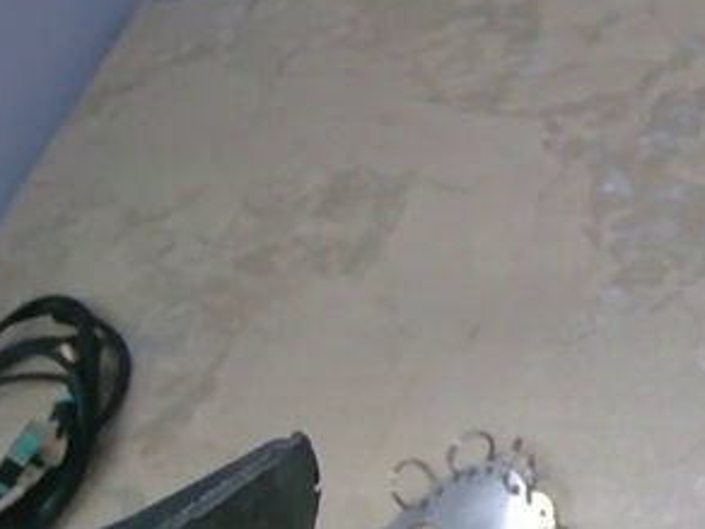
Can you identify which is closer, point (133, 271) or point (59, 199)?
point (133, 271)

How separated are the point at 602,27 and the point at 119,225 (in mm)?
372

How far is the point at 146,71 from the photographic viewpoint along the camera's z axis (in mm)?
924

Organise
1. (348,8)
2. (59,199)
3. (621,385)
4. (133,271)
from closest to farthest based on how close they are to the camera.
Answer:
(621,385)
(133,271)
(348,8)
(59,199)

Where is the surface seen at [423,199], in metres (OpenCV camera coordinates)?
(0.044, -0.039, 0.636)

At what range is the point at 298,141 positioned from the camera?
0.745m

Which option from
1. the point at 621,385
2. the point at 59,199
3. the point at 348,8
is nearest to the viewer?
the point at 621,385

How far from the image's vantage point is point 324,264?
0.653 m

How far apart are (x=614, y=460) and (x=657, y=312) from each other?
7.7 centimetres

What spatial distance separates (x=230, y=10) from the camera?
90.8 centimetres

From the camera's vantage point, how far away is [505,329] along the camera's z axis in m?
0.542

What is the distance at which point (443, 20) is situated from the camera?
0.735 m

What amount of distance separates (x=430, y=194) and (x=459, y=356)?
12.5 cm

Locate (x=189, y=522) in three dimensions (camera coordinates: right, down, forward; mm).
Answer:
(-16, 27, 119)

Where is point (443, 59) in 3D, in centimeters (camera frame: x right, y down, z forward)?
(6.1, -13.7, 70.9)

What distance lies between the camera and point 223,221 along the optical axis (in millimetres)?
739

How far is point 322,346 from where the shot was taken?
613 millimetres

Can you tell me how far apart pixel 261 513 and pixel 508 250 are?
451 mm

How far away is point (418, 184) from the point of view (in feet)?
2.121

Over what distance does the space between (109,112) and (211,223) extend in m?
0.219

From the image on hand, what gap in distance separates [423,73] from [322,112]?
80 millimetres
